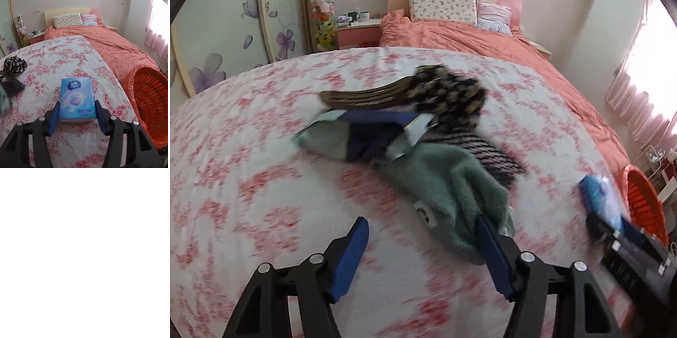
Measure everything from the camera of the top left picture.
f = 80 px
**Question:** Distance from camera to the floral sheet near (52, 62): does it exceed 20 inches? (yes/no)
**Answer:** no

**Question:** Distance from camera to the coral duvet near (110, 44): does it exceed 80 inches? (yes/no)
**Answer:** no

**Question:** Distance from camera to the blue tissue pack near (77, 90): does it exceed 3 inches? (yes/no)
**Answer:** yes

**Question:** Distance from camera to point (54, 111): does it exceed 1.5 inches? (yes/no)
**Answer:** yes

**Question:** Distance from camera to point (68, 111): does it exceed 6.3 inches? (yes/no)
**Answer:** no

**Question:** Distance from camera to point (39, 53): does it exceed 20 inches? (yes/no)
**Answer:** no

